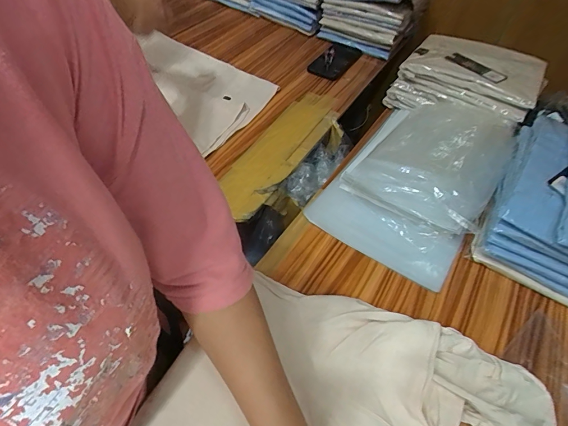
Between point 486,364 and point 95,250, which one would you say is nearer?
point 95,250

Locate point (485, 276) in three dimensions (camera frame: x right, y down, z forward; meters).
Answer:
(0.307, 0.096, 0.543)

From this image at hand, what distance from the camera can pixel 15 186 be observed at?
6.06 inches

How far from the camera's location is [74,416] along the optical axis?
191 millimetres

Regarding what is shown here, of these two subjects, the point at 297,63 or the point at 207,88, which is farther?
the point at 297,63

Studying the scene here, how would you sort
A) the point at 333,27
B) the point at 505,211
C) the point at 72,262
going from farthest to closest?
the point at 333,27 → the point at 505,211 → the point at 72,262

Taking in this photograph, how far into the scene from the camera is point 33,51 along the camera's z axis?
0.491 feet

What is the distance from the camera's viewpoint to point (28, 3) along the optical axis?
14.7 centimetres

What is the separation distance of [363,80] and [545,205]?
62.2 centimetres

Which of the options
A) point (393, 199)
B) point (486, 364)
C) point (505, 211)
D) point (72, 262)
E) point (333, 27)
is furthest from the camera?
point (333, 27)

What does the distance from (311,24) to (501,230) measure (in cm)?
77.6

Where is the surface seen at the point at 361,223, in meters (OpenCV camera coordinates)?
(0.126, 0.018, 0.578)

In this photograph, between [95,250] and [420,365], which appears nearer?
[95,250]

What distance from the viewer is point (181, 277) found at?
0.977 feet

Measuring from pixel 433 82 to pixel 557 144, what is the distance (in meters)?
0.271

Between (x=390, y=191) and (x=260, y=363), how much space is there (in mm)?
343

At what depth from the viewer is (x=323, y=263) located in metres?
0.528

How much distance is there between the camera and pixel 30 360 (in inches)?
6.53

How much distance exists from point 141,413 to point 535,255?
52.9 centimetres

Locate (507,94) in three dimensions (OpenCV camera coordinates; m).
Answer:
(0.416, -0.221, 0.666)

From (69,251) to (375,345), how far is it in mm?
365

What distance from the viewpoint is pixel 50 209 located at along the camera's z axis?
16.7cm

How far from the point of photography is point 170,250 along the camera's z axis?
28.0 centimetres
